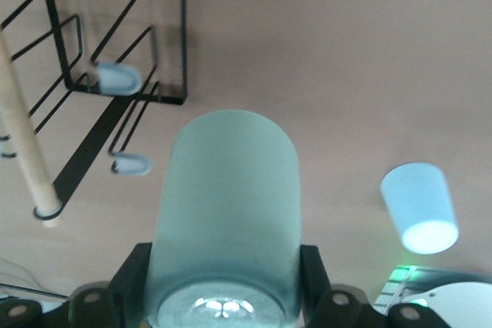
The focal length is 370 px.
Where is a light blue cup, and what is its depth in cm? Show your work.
Pixel: (418, 209)
Opposite edges: (406, 164), (435, 253)
Apparent span = sqrt((435 - 406)^2 + (253 - 164)^2) = 94 px
True span ≈ 10.3 cm
Depth = focal length * true span / apparent span = 370 * 10.3 / 94 = 40.5 cm
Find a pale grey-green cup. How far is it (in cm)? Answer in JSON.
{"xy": [226, 223], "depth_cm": 13.2}
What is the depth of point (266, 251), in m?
0.127
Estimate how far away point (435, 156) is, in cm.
42.9
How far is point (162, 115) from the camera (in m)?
0.421
